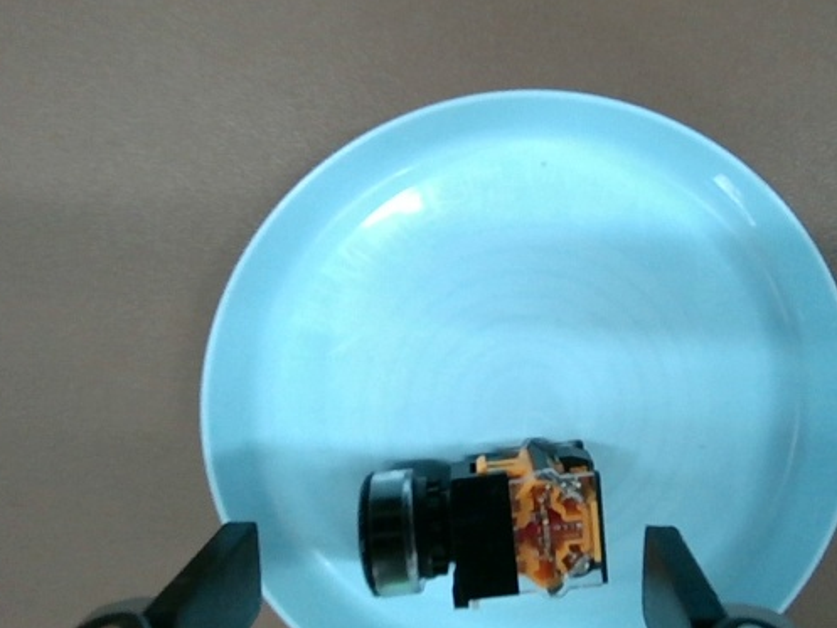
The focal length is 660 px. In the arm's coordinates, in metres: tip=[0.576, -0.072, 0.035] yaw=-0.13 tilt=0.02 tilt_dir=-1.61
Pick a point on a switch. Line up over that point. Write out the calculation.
Switch: pixel (482, 531)
Spot straight below the gripper: (454, 535)
Offset right in the image ≈ 0.008 m
Offset up in the image ≈ 0.001 m
Image right, in the arm's axes = (cos(yaw), sin(yaw)) = (cos(-0.13), sin(-0.13)) = (0.992, -0.130)
Image up, in the arm's axes = (-sin(yaw), cos(yaw)) = (0.130, 0.992)
Move = offset right * image right + offset up * image up = 0.008 * (0.992, -0.130) + 0.001 * (0.130, 0.992) = (0.008, 0.000) m
Goal = tip + move = (0.576, -0.072) + (0.008, 0.000) = (0.584, -0.072) m
Length of the move = sqrt(0.008^2 + 0.000^2) = 0.008 m
Lined up to begin with (within 0.02 m)? 0.008 < 0.02, so yes
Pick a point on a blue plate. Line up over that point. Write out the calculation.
Blue plate: pixel (539, 241)
Spot straight below the gripper: (454, 535)
Offset right in the image ≈ 0.026 m
Offset up in the image ≈ 0.080 m
Image right, in the arm's axes = (cos(yaw), sin(yaw)) = (cos(-0.13), sin(-0.13)) = (0.992, -0.130)
Image up, in the arm's axes = (-sin(yaw), cos(yaw)) = (0.130, 0.992)
Move = offset right * image right + offset up * image up = 0.026 * (0.992, -0.130) + 0.080 * (0.130, 0.992) = (0.036, 0.076) m
Goal = tip + move = (0.576, -0.072) + (0.036, 0.076) = (0.612, 0.004) m
Length of the move = sqrt(0.036^2 + 0.076^2) = 0.084 m
Lined up to begin with (within 0.02 m)? 0.084 >= 0.02, so no
